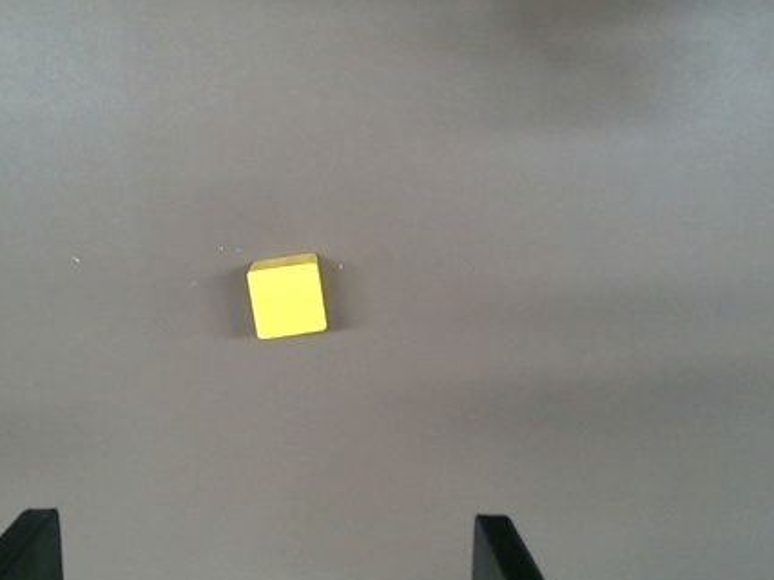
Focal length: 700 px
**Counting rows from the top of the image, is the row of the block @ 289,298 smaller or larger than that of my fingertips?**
smaller

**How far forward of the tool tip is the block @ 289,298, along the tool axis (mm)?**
329 mm

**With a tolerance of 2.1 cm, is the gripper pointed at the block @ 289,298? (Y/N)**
Y

